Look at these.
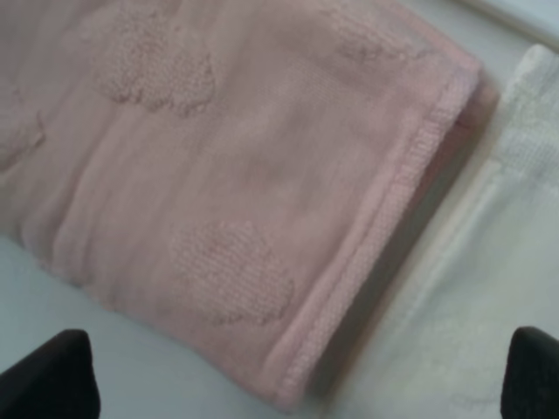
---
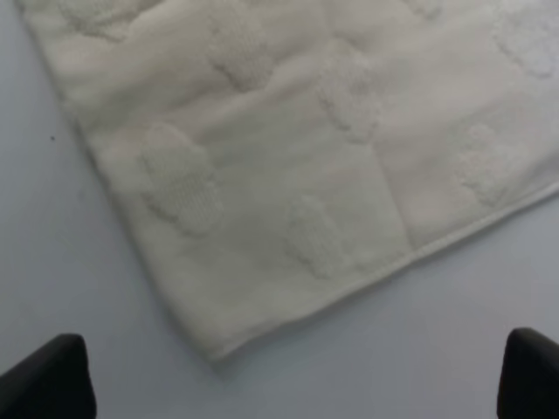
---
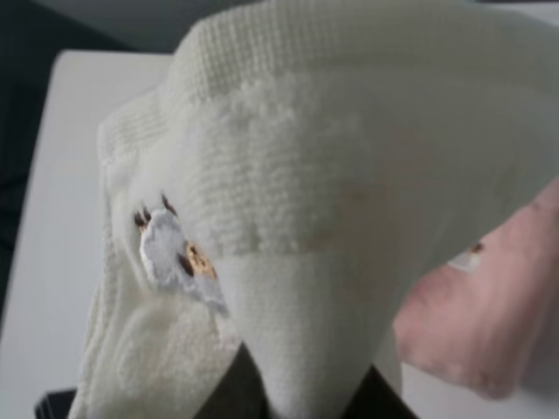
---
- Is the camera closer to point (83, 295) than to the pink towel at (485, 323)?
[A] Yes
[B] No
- [B]
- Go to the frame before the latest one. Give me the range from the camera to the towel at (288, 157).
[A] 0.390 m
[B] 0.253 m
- [B]
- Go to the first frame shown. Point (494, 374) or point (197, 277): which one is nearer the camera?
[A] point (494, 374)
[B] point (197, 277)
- [B]
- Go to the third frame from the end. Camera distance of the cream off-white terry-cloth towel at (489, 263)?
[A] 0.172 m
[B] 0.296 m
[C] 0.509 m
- [A]
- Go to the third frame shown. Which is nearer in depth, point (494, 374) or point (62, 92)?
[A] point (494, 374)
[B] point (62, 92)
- [A]
